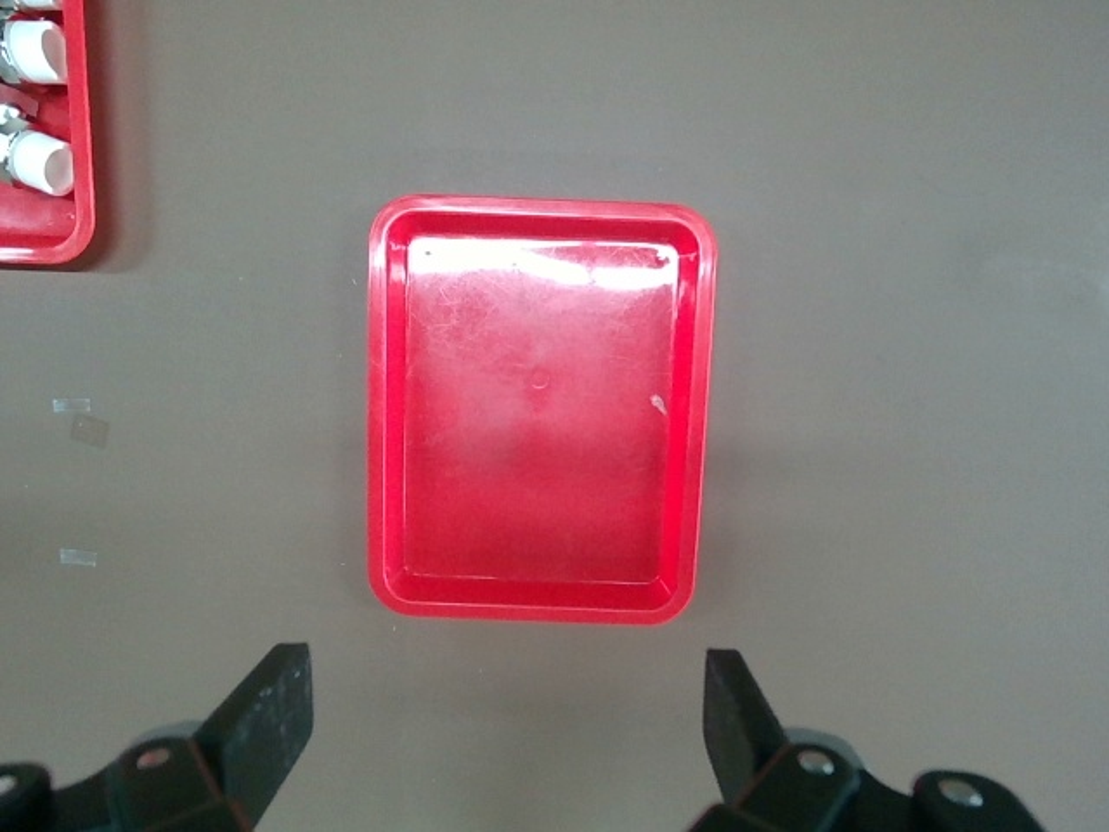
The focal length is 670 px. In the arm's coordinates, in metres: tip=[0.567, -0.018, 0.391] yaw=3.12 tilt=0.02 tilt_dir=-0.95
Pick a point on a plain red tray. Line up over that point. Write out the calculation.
Plain red tray: at (536, 435)
Spot straight below the gripper: (547, 443)
Gap right in the picture ~ -0.009 m
Gap up in the picture ~ 0.007 m
Picture right, in the arm's axes = (cos(yaw), sin(yaw)) = (cos(3.12), sin(3.12)) = (-1.000, 0.022)
Picture up, in the arm's axes = (-sin(yaw), cos(yaw)) = (-0.022, -1.000)
Move = gap right * picture right + gap up * picture up = -0.009 * (-1.000, 0.022) + 0.007 * (-0.022, -1.000) = (0.009, -0.007) m
Goal = tip + move = (0.567, -0.018) + (0.009, -0.007) = (0.576, -0.025) m
Length of the move = sqrt(0.009**2 + (-0.007)**2) = 0.011 m
Lined up before moving (within 0.02 m)? 0.011 < 0.02, so yes
